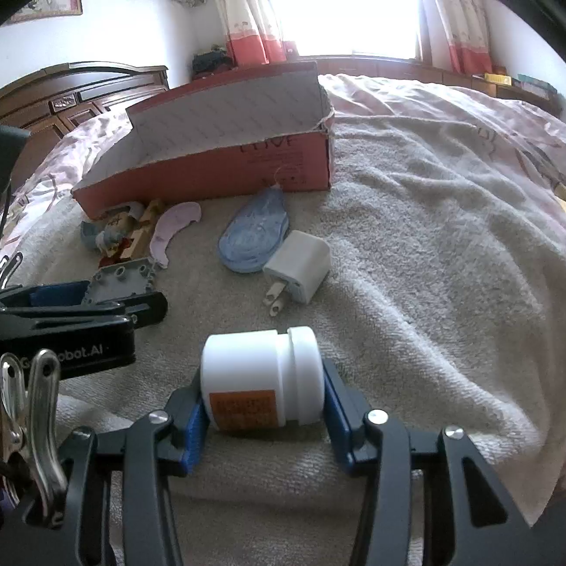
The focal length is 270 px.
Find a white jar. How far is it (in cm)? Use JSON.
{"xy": [259, 380], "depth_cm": 8.7}
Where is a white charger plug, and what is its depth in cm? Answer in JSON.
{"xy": [301, 264], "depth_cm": 13.0}
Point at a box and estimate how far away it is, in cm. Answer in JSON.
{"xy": [243, 130], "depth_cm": 31.0}
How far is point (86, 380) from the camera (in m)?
0.140
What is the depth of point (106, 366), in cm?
8.9
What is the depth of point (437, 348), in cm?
11.2
